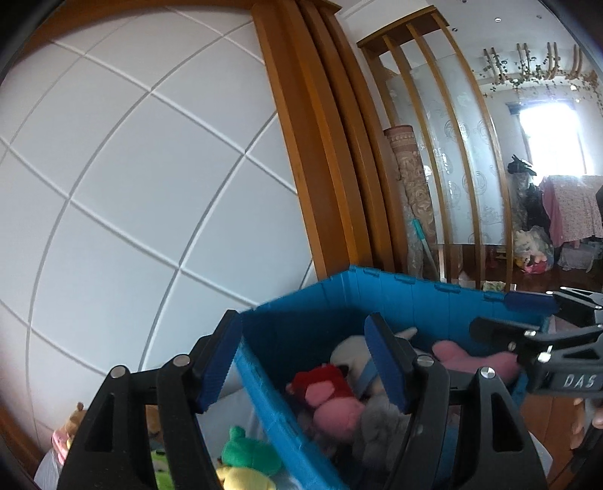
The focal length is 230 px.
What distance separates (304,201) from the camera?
74.9 cm

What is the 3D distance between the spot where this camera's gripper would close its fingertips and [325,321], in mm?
558

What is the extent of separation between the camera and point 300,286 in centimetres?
85.4

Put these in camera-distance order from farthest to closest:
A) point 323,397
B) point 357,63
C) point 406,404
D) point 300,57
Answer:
1. point 357,63
2. point 300,57
3. point 323,397
4. point 406,404

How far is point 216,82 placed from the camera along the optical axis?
619mm

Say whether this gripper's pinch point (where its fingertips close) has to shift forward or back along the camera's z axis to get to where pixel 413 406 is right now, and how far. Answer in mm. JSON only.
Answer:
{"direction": "back", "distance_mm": 69}

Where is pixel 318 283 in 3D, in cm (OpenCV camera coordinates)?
(5.1, 8.1, 65.2)

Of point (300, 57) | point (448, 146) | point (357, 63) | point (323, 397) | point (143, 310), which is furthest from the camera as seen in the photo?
point (448, 146)

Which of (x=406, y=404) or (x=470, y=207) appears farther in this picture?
(x=470, y=207)

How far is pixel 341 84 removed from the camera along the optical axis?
75.6cm

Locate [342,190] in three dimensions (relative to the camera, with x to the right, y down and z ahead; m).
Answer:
(0.144, -0.222, 0.769)

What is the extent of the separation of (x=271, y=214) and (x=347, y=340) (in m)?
0.47

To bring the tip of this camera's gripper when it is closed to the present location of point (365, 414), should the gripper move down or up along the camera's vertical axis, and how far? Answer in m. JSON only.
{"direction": "down", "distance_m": 0.167}

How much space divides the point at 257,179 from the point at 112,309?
62.2 cm

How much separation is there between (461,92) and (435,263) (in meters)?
1.04

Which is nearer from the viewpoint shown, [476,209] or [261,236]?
[261,236]

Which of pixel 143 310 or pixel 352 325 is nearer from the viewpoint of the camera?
pixel 143 310

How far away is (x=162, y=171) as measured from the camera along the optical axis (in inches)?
22.21

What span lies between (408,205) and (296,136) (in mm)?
684

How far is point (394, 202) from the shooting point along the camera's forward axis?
3.078 feet

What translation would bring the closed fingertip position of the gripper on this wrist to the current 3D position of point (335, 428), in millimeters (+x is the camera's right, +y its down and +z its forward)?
(51, 214, 131)

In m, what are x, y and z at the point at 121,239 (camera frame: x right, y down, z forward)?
(-0.500, -0.043, 0.507)

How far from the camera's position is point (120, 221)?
50.0cm

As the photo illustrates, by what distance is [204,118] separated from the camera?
2.031ft

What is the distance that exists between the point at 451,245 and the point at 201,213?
1.39m

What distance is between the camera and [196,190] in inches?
24.84

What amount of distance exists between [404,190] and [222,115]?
2.977 ft
